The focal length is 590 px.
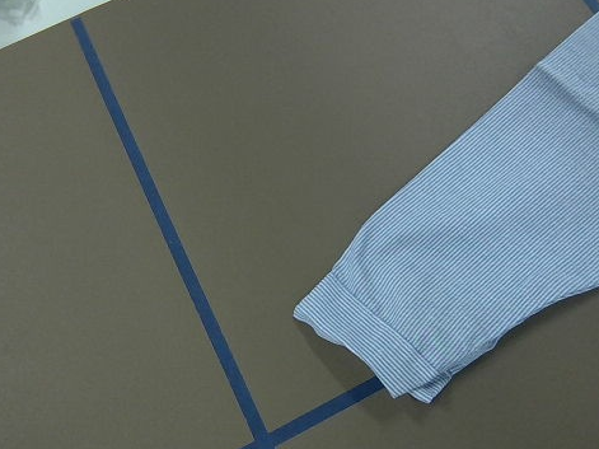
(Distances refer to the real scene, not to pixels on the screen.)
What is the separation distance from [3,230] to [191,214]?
0.148 meters

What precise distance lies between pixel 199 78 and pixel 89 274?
7.20 inches

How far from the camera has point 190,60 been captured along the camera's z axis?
512 millimetres

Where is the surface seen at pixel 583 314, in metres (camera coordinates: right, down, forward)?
(0.202, 0.064, 0.409)

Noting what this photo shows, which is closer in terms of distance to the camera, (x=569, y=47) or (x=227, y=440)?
(x=227, y=440)

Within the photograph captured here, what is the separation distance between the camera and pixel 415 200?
1.465 feet

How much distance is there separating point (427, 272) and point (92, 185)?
271 millimetres

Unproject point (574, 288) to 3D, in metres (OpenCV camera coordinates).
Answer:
(0.196, 0.045, 0.412)

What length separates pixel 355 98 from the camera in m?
0.484

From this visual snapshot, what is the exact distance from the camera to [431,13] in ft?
1.658

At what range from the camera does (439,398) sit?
1.314 feet

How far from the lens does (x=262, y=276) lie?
0.442 metres

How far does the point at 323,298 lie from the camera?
424mm

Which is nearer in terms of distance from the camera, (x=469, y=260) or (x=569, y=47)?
(x=469, y=260)

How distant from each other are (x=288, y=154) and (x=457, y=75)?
15.4cm

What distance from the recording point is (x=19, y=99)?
0.514 m

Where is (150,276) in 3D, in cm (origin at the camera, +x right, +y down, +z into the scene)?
(-11.1, 3.9, 45.0)

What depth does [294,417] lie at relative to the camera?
0.406 metres

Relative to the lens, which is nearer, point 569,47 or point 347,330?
point 347,330

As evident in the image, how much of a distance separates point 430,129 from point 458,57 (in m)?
0.070

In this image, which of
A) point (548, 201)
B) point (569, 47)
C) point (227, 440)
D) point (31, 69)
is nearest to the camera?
point (227, 440)

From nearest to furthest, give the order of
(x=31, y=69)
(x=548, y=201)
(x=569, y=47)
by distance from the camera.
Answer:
(x=548, y=201) < (x=569, y=47) < (x=31, y=69)

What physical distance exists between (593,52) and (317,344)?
32.7 centimetres
